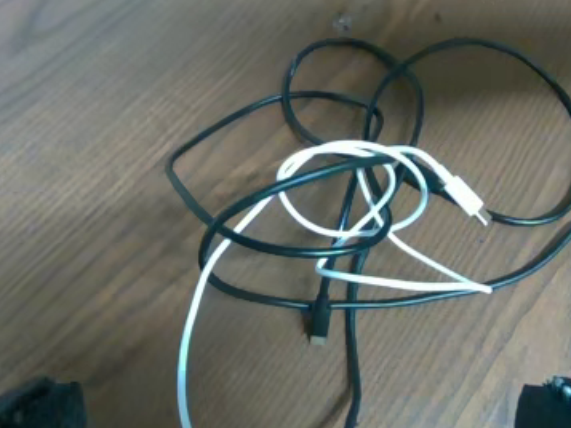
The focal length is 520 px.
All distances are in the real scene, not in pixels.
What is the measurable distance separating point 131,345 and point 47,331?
5.1 centimetres

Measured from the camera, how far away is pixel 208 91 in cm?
38.7

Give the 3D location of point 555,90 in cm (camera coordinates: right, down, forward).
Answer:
(19.7, -9.0, 37.2)

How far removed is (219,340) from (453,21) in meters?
0.308

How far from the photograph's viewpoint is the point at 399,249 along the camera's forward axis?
0.317m

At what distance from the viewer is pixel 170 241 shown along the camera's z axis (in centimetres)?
32.7

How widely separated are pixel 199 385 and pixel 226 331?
0.033 metres

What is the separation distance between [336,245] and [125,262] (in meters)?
0.130

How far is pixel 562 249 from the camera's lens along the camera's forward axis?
12.30 inches

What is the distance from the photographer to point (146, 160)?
0.359 meters

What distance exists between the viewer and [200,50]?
40.9 cm

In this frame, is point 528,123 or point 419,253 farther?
point 528,123

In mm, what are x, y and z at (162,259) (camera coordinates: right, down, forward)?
(-75, 28, 322)

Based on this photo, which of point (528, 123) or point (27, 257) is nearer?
point (27, 257)

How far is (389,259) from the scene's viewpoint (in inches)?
12.39

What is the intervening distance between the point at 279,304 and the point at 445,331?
9.6 cm

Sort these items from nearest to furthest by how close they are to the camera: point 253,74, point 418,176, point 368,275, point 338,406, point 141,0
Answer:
point 338,406 < point 368,275 < point 418,176 < point 253,74 < point 141,0

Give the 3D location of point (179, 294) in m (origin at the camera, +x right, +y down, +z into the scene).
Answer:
(-0.062, 0.048, 0.310)

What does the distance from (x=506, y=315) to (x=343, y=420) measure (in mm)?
112

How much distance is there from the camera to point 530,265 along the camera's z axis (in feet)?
1.010

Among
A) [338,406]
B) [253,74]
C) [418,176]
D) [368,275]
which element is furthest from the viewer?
[253,74]

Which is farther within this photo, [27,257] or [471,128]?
[471,128]

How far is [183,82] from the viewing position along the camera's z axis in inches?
15.45
